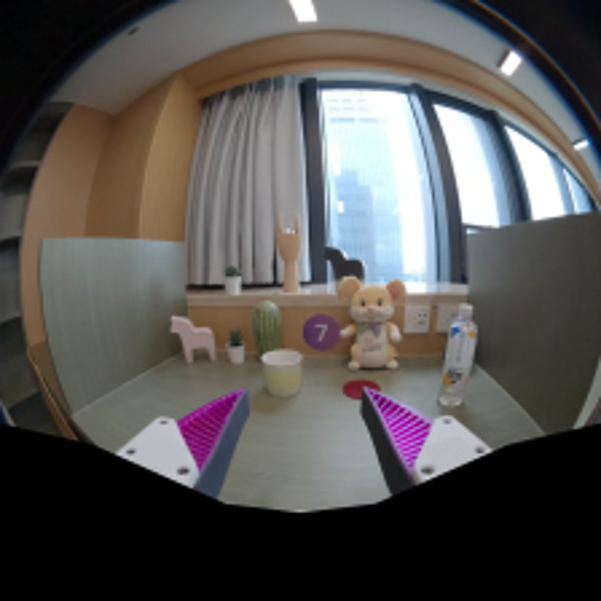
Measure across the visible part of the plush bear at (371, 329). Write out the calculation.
Real span ≈ 21.8 cm
Endpoints: (371, 285), (371, 366)
Span in the image = 366 − 285 = 81 px
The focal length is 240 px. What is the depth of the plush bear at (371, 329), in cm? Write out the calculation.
Depth = focal length × real span ÷ span in the image = 240 × 21.8 ÷ 81 = 64.6 cm
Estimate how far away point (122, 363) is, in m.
0.483
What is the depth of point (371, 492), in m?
0.218
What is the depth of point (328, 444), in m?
0.337
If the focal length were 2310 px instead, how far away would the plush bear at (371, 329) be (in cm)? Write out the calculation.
Depth = focal length × real span ÷ span in the image = 2310 × 21.8 ÷ 81 = 621.7 cm
